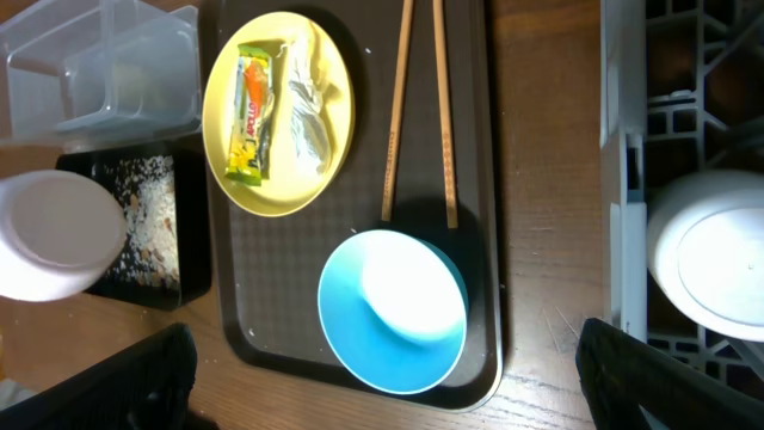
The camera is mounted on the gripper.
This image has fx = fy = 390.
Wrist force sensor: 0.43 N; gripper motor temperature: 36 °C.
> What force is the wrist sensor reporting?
The wrist sensor is reporting 0.43 N.
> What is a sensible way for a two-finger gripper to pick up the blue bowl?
Pinch it by the rim
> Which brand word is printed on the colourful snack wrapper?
Apollo
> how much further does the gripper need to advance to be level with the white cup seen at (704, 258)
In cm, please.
6
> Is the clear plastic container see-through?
Yes
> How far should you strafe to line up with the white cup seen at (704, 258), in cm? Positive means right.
12
